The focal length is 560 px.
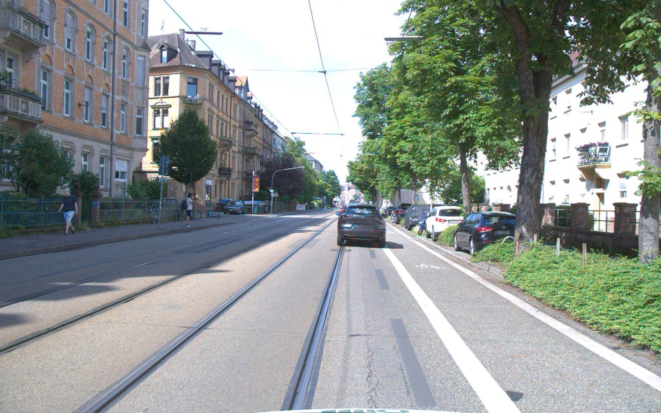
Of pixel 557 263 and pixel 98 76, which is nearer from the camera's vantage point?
pixel 557 263

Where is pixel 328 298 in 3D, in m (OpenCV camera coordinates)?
(-0.13, 1.49, 9.12)

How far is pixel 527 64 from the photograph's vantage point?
43.5 ft

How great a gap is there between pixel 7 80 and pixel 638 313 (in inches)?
1103

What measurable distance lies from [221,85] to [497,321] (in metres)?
67.0

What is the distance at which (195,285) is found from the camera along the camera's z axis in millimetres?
10028

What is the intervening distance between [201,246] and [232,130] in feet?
200

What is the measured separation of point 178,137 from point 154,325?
141ft

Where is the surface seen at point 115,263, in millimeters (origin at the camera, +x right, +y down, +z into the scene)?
(-5179, 1343, 13052)

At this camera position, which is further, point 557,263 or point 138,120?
point 138,120

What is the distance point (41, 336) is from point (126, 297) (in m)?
2.54

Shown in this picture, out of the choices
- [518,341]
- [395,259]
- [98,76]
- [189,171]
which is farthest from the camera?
[189,171]

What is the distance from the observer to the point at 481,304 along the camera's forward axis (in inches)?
353

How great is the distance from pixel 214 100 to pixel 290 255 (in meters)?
54.9

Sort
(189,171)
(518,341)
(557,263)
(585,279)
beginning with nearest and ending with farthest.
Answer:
1. (518,341)
2. (585,279)
3. (557,263)
4. (189,171)

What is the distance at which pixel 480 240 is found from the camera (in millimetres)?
17537

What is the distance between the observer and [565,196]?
127 ft

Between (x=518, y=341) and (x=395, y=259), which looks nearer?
(x=518, y=341)

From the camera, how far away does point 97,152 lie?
3765cm

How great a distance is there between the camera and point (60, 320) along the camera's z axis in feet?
22.5

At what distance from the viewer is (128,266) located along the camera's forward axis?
489 inches

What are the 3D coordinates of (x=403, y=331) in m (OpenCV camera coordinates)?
(0.82, 1.48, 6.72)

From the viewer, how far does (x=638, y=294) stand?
731cm
